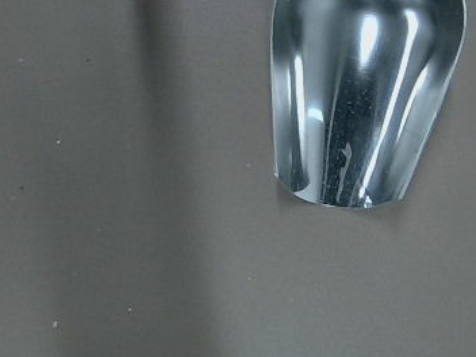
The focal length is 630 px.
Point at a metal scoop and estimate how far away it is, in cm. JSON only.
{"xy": [371, 4], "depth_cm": 32.2}
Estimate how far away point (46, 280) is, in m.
0.357
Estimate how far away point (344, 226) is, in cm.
35.4
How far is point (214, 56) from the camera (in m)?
0.361
